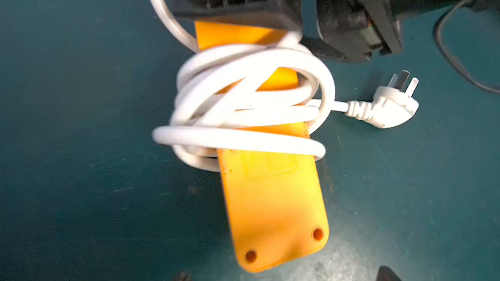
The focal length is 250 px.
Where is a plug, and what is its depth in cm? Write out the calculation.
Pixel: (394, 106)
Opposite edges: (377, 89), (399, 125)
Size in the image = sqrt((399 - 377)^2 + (125 - 89)^2) = 42 px
Actual size ≈ 3.2 cm
Depth = focal length * actual size / size in the image = 250 * 3.2 / 42 = 19.0 cm
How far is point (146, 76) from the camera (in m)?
0.181
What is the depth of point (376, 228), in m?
0.195
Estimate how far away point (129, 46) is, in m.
0.182
